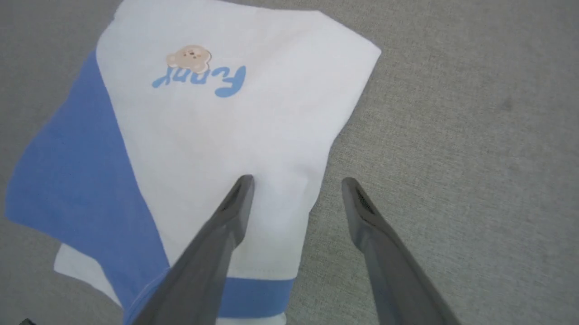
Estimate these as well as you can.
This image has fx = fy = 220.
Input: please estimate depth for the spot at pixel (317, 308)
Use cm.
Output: Seen from the camera, the spot at pixel (317, 308) lies at a depth of 13.4 cm.
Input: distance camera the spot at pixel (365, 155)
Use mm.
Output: The spot at pixel (365, 155) lies at roughly 150 mm from the camera.
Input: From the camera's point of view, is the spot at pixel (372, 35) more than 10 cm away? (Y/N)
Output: Y
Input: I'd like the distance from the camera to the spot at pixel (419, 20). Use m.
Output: Along the camera's viewing axis, the spot at pixel (419, 20) is 0.175 m out.
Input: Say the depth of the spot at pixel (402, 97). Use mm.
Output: Looking through the camera, the spot at pixel (402, 97) is about 158 mm away.
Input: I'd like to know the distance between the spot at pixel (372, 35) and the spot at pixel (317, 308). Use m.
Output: Going straight from the spot at pixel (372, 35) to the spot at pixel (317, 308) covers 0.199 m.
